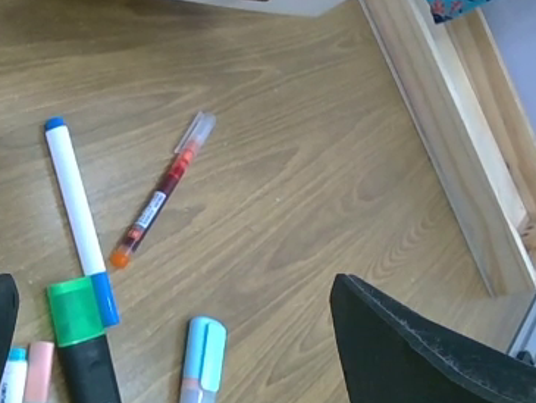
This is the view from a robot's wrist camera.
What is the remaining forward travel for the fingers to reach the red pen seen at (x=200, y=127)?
23.2 centimeters

